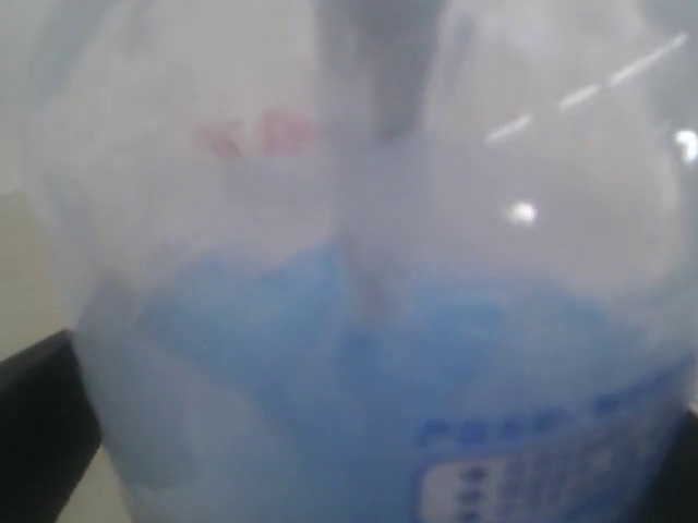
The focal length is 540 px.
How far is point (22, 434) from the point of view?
85mm

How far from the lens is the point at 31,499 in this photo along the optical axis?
9.0cm

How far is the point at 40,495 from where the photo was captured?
9.4cm

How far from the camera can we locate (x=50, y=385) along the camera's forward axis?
0.09 m

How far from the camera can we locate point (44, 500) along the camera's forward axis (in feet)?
0.31

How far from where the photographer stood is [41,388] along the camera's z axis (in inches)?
3.56
